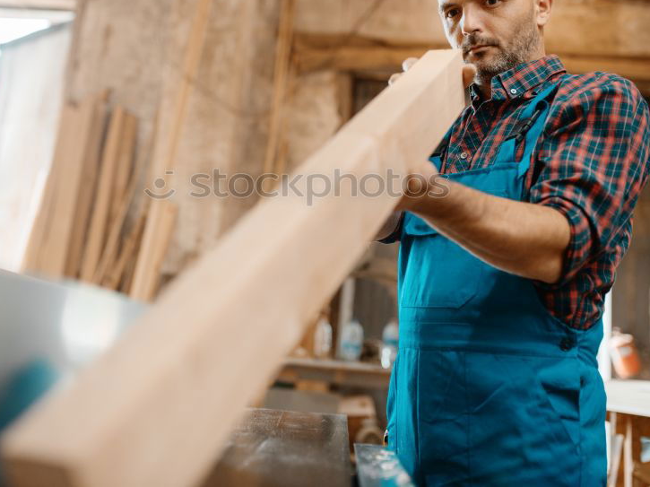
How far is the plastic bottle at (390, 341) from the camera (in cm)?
426.2
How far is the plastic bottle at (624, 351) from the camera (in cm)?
428.9
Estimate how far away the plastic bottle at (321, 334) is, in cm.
430.5
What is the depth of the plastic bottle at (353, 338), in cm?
429.7
